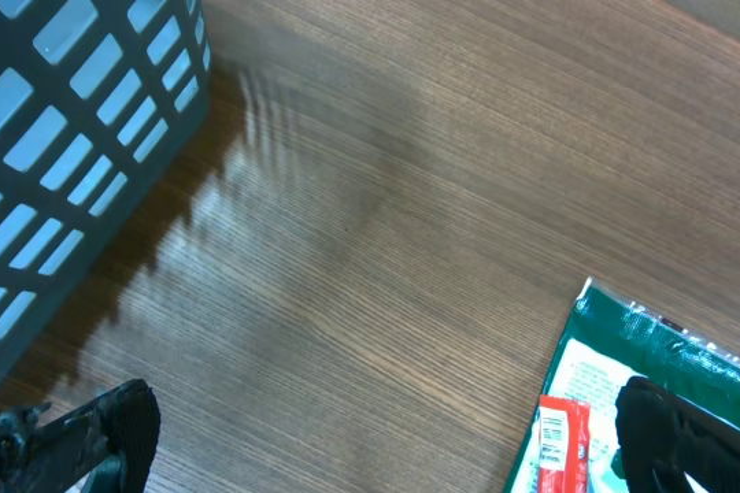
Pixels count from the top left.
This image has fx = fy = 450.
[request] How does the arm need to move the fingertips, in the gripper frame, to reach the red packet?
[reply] right by 10.8 cm, down by 14.4 cm and forward by 13.1 cm
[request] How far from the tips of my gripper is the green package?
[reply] 25.2 cm
